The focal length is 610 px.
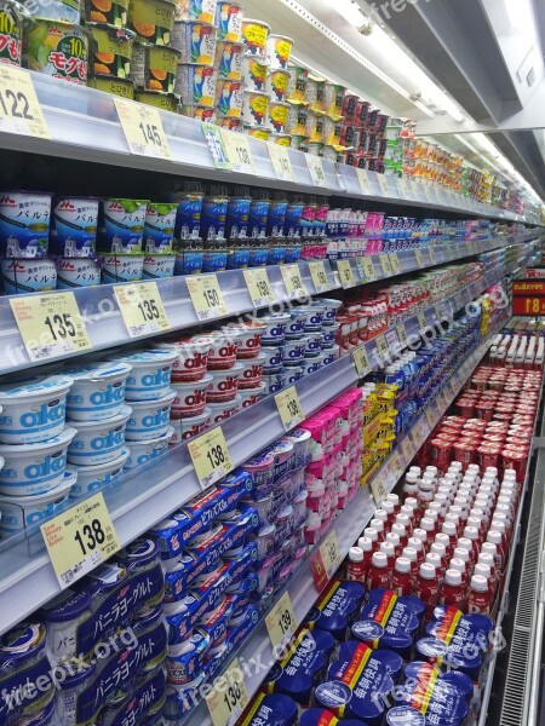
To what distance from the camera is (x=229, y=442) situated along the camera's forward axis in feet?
4.22

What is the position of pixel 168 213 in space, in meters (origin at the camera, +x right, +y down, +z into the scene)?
(-0.19, -0.28, 1.13)

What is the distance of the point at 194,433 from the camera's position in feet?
4.03

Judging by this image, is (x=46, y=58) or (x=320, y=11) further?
(x=320, y=11)

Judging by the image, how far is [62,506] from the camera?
2.87 feet

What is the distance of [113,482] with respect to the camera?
3.18 feet

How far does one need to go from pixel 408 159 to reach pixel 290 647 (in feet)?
7.11

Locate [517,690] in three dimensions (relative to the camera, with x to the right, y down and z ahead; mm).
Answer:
(583, 779, 1451)

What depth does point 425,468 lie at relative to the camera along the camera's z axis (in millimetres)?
2695

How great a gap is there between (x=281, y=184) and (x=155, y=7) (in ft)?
2.10

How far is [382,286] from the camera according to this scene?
2.93 m

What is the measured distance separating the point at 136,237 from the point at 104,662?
0.68m

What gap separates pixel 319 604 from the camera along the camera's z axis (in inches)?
67.5

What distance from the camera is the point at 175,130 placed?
3.34ft

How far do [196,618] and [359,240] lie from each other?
4.63 feet

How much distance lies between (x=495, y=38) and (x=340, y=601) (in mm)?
2170

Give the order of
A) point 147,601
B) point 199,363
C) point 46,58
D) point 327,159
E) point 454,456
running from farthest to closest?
point 454,456, point 327,159, point 199,363, point 147,601, point 46,58

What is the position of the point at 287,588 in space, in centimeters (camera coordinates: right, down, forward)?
(4, 58, 156)

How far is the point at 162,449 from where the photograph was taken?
1111 millimetres

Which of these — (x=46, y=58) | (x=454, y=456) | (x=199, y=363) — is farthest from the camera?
(x=454, y=456)

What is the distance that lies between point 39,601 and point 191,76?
935mm

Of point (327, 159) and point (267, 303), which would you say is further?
point (327, 159)

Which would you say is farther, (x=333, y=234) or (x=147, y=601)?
(x=333, y=234)
